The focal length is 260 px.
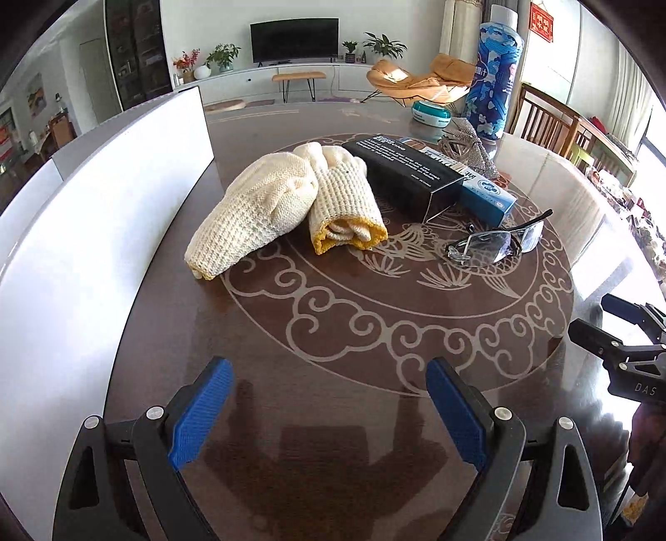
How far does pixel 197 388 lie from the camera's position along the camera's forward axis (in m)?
0.083

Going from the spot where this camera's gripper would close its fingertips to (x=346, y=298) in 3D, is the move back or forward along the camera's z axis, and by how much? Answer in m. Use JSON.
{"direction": "forward", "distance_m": 0.024}

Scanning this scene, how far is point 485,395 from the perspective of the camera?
117mm

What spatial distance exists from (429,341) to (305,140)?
11.17 inches

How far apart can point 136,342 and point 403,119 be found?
0.484 meters

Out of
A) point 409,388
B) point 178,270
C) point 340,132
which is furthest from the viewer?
point 340,132

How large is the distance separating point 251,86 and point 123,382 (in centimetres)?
288.7

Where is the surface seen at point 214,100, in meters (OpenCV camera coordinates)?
(-1.213, -2.042, 2.021)

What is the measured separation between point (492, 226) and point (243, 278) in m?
0.214

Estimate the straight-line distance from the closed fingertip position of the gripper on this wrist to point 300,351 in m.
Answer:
0.015

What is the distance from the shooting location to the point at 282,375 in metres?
0.128

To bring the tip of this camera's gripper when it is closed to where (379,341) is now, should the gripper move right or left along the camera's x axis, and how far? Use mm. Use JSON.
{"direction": "right", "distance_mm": 30}

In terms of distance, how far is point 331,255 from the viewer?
0.175 metres

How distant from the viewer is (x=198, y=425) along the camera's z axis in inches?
2.93

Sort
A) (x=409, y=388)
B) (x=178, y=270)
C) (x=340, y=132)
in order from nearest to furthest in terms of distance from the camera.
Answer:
(x=409, y=388)
(x=178, y=270)
(x=340, y=132)

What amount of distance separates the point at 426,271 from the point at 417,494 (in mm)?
140

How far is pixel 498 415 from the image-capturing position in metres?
0.064

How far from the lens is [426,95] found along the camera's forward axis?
48.74 inches

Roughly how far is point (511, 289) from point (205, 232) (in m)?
0.217

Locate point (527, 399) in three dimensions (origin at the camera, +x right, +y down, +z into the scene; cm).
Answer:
(12.6, 7.0, 11.2)

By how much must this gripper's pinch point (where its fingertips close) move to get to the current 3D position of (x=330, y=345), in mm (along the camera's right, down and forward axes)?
(2, -4, 7)

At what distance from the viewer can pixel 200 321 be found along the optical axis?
14.4 cm

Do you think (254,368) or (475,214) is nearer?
(254,368)

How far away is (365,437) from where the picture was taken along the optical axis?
10.9 cm

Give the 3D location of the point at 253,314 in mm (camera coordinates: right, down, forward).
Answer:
(-43, 16, 148)
